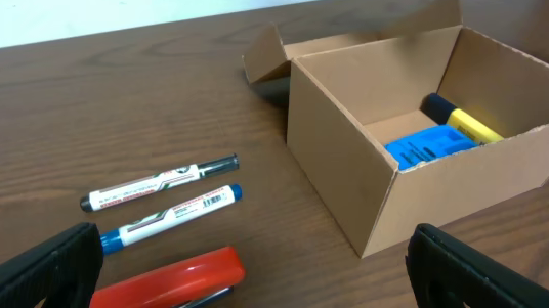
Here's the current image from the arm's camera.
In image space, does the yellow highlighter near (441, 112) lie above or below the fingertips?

above

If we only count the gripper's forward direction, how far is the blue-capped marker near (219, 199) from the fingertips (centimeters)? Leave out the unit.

15.0

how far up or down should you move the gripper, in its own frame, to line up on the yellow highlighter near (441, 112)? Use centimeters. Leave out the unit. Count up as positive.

-7.1

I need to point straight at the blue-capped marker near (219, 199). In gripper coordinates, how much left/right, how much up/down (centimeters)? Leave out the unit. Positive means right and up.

-2.6, -10.5

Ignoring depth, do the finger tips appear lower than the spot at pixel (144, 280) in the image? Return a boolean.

false

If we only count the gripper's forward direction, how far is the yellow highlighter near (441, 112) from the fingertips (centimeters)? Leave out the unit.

25.2

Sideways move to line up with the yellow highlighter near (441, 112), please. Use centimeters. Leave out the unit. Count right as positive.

20.2

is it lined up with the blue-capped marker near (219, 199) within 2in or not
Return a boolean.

false

